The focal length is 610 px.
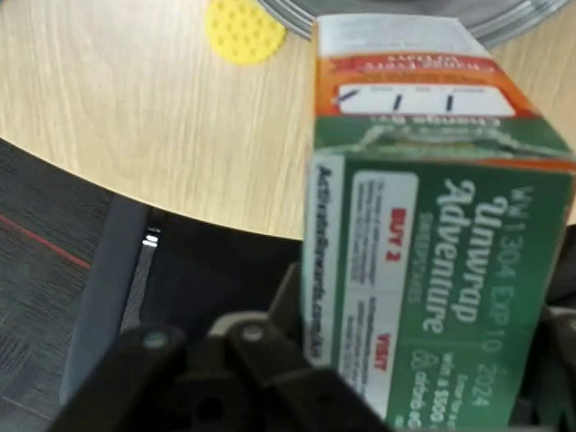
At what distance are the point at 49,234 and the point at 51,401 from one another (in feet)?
1.592

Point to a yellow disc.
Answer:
(245, 22)

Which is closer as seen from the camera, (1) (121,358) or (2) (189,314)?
(1) (121,358)

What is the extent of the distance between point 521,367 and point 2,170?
1221 mm

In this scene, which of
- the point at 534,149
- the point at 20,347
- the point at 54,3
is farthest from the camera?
the point at 20,347

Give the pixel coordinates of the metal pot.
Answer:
[541,8]

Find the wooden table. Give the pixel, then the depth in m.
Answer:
(144,121), 0.382 m

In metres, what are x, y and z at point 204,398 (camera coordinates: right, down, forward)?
(-0.016, 0.035, 0.114)

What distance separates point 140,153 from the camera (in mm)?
391

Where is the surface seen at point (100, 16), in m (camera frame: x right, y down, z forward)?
(-0.108, -0.115, 0.350)

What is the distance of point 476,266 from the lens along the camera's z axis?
0.389 feet

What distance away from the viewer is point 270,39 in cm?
36.2

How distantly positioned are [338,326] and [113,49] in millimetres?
287

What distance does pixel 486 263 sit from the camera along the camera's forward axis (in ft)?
0.388

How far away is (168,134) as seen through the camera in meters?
0.386

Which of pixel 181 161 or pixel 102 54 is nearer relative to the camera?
pixel 102 54

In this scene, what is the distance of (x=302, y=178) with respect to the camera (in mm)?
409

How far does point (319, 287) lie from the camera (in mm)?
122

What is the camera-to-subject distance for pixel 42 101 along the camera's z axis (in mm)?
371

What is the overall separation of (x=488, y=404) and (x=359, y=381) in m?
0.030
